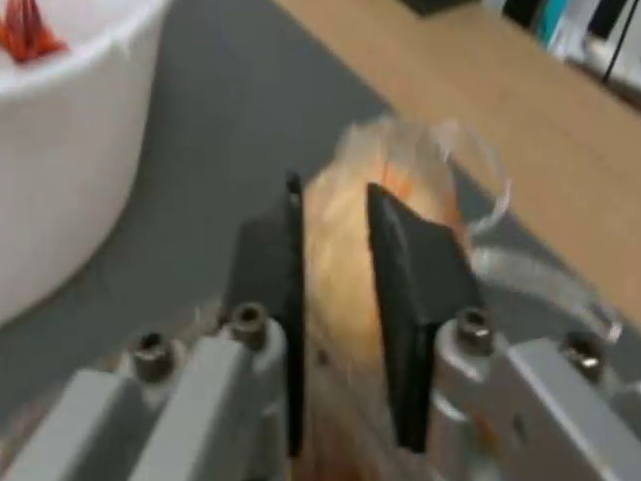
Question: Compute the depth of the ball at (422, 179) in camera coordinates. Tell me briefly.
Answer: Estimated at 0.204m.

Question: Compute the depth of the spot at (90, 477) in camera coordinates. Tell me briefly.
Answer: Estimated at 0.065m.

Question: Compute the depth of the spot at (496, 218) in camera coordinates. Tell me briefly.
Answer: Estimated at 0.298m.

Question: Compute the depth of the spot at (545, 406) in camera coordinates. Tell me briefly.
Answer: Estimated at 0.066m.

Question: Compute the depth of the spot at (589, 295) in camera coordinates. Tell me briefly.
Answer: Estimated at 0.277m.

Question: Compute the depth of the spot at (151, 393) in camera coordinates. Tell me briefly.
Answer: Estimated at 0.079m.

